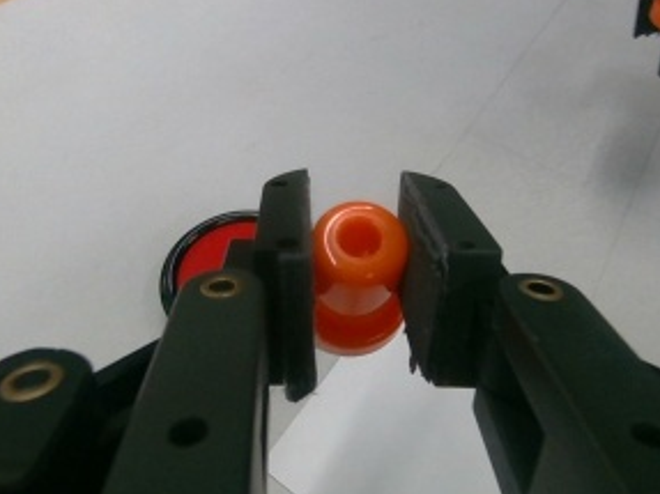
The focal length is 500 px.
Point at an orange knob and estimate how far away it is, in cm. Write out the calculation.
Pixel: (357, 233)
Endpoints: (359, 203), (359, 354)
Apparent size = 354 - 203 = 151 px
True size ≈ 3.2 cm
Distance = focal length · true size / apparent size = 500 · 3.2 / 151 = 10.6 cm
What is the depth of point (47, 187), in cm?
23.7
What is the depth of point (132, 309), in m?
0.20
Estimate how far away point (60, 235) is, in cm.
22.2
